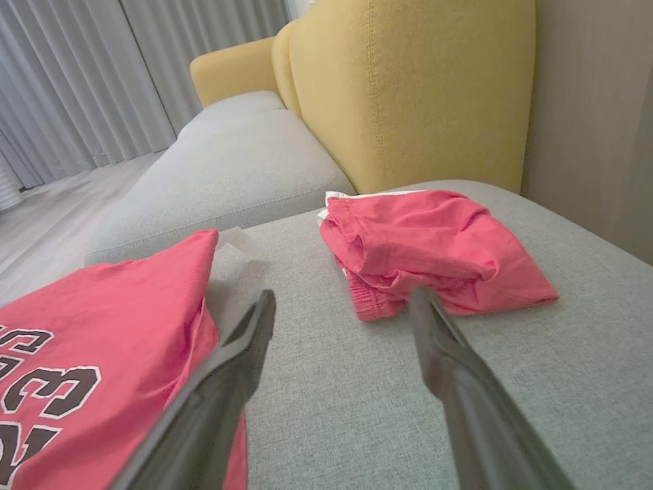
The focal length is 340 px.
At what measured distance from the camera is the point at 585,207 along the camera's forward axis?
1.790 feet

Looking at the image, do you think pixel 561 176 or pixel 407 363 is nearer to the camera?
pixel 407 363

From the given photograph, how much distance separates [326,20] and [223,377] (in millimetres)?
769

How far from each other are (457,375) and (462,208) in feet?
0.845

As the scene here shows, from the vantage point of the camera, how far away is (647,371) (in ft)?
0.589

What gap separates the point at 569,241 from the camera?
30.5 cm

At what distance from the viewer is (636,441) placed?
0.494 feet

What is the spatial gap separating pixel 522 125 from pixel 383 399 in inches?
23.38

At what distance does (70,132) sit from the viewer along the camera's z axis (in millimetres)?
3356

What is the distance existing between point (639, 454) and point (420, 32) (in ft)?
1.788

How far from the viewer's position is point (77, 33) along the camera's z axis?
3037 millimetres

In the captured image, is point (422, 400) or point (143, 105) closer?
point (422, 400)

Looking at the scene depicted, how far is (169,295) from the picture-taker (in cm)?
27.3

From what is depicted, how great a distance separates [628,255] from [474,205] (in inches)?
5.36

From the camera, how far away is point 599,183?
0.514 m

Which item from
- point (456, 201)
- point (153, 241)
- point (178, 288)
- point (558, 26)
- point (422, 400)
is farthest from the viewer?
point (153, 241)

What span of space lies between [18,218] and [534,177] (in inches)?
126.65

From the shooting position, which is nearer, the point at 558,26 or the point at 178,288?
the point at 178,288

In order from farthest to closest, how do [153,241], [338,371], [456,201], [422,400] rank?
[153,241], [456,201], [338,371], [422,400]

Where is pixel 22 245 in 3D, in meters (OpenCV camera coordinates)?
(-1.712, 0.001, 1.894)

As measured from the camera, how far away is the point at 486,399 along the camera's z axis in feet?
0.224

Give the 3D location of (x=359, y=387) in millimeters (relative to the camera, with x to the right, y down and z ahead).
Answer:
(21, 91, 207)

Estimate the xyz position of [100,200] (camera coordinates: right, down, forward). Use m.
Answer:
(-1.533, -0.300, 2.324)
